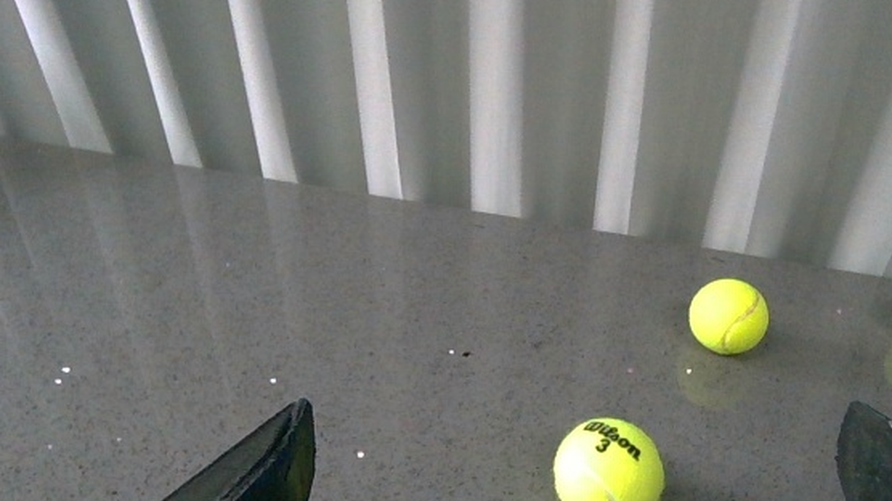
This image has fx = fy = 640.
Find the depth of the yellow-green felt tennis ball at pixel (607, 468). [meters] about 0.377 metres
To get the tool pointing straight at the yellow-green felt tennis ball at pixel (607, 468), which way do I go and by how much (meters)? right by 0.047 metres / down by 0.208 metres
